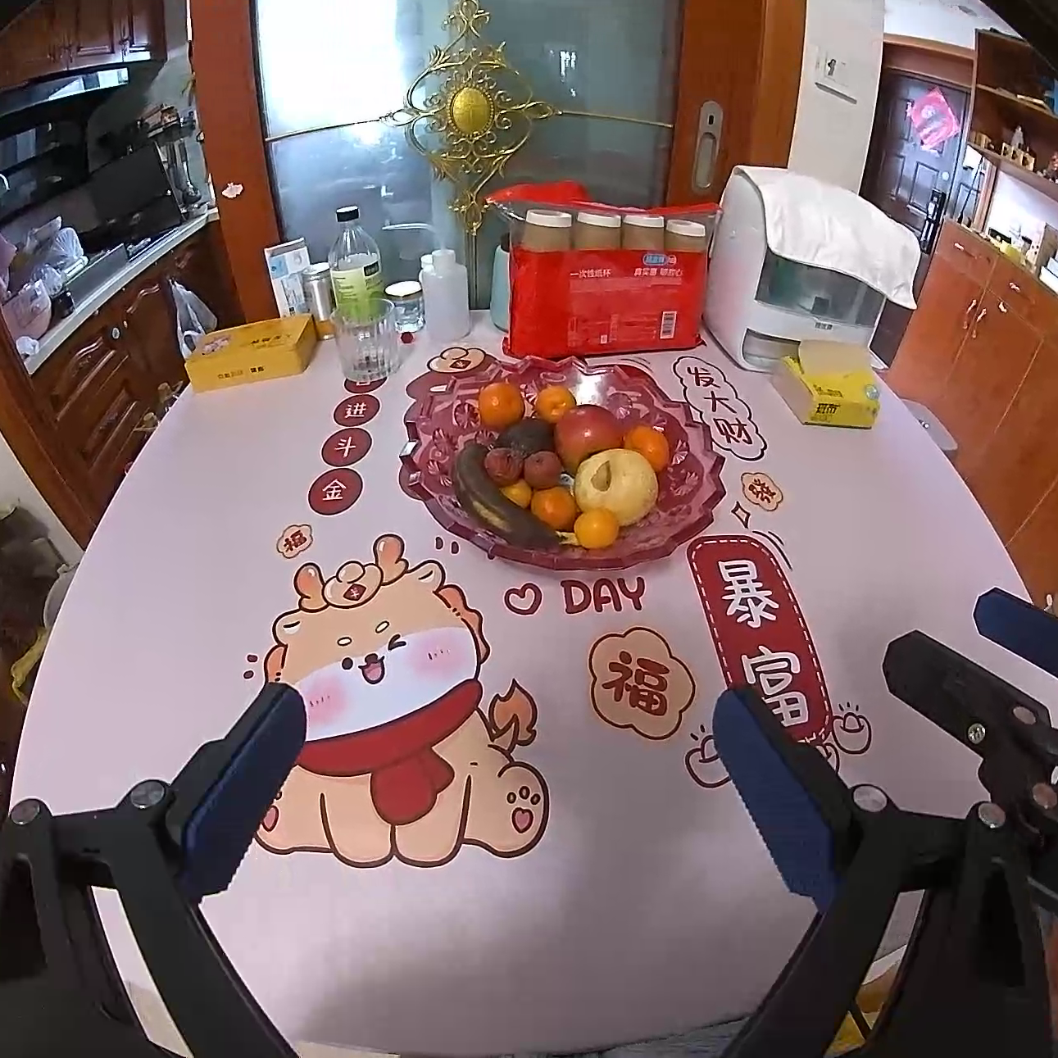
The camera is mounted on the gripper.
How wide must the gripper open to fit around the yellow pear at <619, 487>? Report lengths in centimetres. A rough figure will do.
7
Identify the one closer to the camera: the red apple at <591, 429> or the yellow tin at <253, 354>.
red apple
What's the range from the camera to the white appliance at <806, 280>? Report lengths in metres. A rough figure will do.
0.51
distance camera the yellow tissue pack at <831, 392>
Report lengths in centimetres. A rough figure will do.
53
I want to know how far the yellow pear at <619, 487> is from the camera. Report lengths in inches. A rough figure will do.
16
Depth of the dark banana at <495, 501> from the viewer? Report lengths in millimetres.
385
